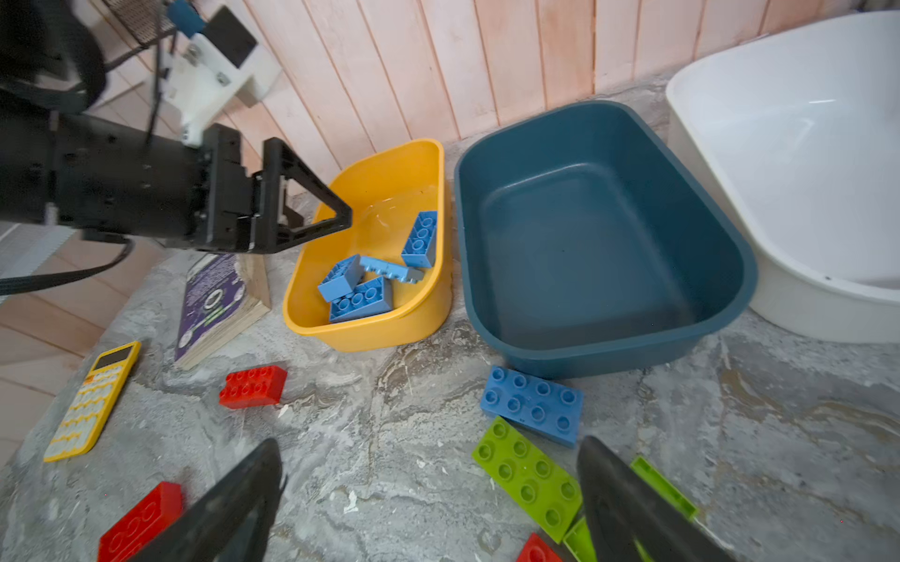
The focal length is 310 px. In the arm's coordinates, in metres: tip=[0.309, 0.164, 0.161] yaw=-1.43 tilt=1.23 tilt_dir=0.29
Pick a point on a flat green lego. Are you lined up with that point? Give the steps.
Flat green lego: pixel (529, 479)
Going straight down, the gripper lands at: (518, 514)
Offset right in the picture ≈ 0.014 m
Offset up in the picture ≈ 0.014 m
Picture right, in the arm's axes = (cos(yaw), sin(yaw)) = (cos(-1.43), sin(-1.43)) = (0.140, -0.990)
Picture up, in the arm's axes = (-sin(yaw), cos(yaw)) = (0.990, 0.140)
Move = offset right × picture right + offset up × picture up = 0.014 × (0.140, -0.990) + 0.014 × (0.990, 0.140) = (0.016, -0.012) m
Goal = tip + move = (0.309, 0.164) + (0.016, -0.012) = (0.325, 0.152) m
Distance to move = √(0.016² + (-0.012)²) = 0.02000 m
Lined up (within 0.02 m)? 0.02000 ≥ 0.02, so no
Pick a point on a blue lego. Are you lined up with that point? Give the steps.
Blue lego: pixel (532, 410)
Going straight down, the gripper lands at: (518, 514)
Offset right in the picture ≈ 0.024 m
Offset up in the picture ≈ 0.050 m
Picture right, in the arm's axes = (cos(yaw), sin(yaw)) = (cos(-1.43), sin(-1.43)) = (0.140, -0.990)
Picture up, in the arm's axes = (-sin(yaw), cos(yaw)) = (0.990, 0.140)
Move = offset right × picture right + offset up × picture up = 0.024 × (0.140, -0.990) + 0.050 × (0.990, 0.140) = (0.053, -0.017) m
Goal = tip + move = (0.309, 0.164) + (0.053, -0.017) = (0.362, 0.147) m
Distance to move = √(0.053² + (-0.017)²) = 0.056 m
Lined up (within 0.02 m)? 0.056 ≥ 0.02, so no
